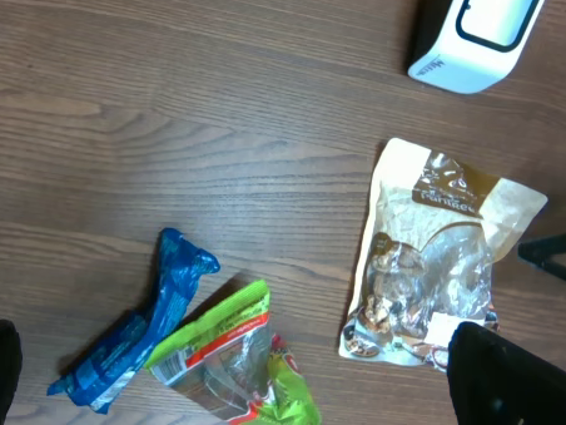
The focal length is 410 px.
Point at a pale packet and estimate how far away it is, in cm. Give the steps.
Location: (450, 213)
Opposite edges: (390, 361), (468, 165)
Size in pixels = √((468 - 390)² + (361 - 165)²) = 211 px
Actual size ≈ 23.4 cm
Depth = focal length · actual size / size in pixels = 410 · 23.4 / 211 = 45.5 cm
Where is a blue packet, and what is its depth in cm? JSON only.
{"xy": [97, 379], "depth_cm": 34.3}
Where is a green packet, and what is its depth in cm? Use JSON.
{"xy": [222, 361], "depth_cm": 34.6}
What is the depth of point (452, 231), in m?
0.45
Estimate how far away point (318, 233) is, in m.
0.42
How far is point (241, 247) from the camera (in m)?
0.41
